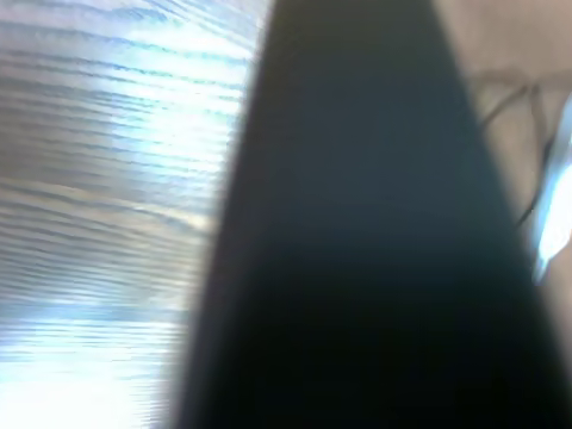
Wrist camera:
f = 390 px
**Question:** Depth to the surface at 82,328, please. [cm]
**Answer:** 25.5

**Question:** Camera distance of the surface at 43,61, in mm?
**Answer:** 218

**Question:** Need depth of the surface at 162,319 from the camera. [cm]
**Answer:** 28.0

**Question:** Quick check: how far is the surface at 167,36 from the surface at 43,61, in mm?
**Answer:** 71

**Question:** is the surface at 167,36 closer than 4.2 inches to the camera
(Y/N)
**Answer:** N

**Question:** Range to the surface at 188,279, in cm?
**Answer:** 28.4

